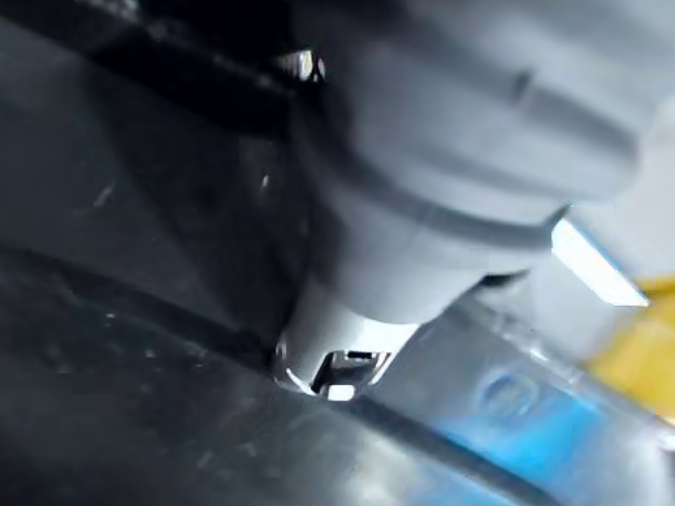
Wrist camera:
Operator: Let me know whether the surface at <505, 116> is farther from the camera than 0.14 m. True or false?
Robot: False.
Operator: Find the real distance, not the image one, between the surface at <505, 116> and the surface at <601, 77>. Round it.
Robot: Roughly 0.02 m.
Operator: Checking: how far is the surface at <621, 77> from my camera right now? Round it.
Robot: Somewhere near 0.09 m.
Operator: What's the spatial distance between the surface at <621, 77> and the surface at <575, 82>? Round it.
Robot: Around 0.01 m.
Operator: What distance is the surface at <601, 77> from the camera at? Round it.
Robot: Maybe 0.09 m.
Operator: The surface at <575, 82> is how far from the camera? Round it.
Robot: 0.10 m, roughly.
Operator: What is the depth value of the surface at <640, 69>? Round it.
Robot: About 0.09 m from the camera.
